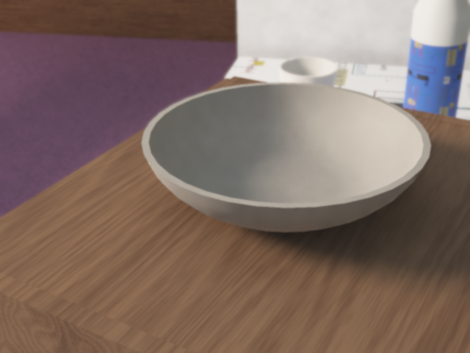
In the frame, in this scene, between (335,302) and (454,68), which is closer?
(335,302)

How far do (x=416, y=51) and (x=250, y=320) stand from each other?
768mm

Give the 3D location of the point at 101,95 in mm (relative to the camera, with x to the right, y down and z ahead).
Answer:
(-654, -394, 3299)

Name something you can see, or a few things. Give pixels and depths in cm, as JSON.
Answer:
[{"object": "bowl", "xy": [286, 154], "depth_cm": 32.5}]

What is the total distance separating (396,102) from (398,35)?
0.726 ft

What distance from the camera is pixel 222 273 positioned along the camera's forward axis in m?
0.250

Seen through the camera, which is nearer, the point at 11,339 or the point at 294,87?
the point at 11,339

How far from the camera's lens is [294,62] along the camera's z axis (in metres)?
1.035

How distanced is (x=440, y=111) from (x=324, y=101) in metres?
0.657

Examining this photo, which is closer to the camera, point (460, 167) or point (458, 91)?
point (460, 167)

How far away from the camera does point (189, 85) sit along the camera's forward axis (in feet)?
11.155

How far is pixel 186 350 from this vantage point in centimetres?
21.5

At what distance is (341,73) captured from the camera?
1.240 metres

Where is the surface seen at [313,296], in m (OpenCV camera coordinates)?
(0.028, 0.042, 0.238)

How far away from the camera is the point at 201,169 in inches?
12.12

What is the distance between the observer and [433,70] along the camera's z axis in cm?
91.5

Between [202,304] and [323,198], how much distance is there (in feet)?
0.266

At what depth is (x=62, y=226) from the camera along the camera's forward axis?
280 mm
